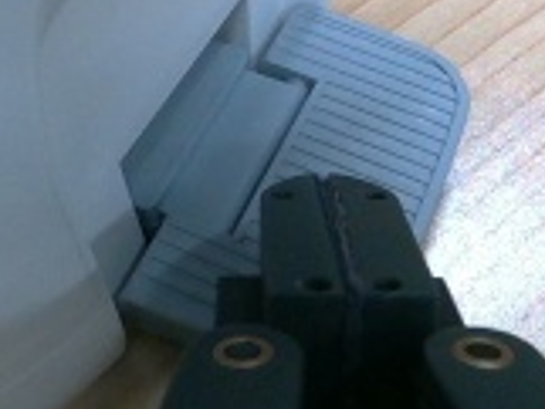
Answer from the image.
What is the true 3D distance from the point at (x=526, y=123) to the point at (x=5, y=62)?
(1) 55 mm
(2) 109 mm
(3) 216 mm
2
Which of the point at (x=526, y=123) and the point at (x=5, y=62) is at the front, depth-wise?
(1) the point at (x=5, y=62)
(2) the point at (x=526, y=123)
1
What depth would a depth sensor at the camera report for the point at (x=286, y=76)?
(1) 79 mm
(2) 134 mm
2
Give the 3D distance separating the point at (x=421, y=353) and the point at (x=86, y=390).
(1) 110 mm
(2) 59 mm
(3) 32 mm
2
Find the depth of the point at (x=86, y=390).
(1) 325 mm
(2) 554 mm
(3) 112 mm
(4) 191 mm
3
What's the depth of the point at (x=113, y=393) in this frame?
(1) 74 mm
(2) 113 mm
2
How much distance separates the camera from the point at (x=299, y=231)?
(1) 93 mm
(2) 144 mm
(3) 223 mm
1
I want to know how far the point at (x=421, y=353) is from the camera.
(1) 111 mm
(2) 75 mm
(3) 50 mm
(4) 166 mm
2
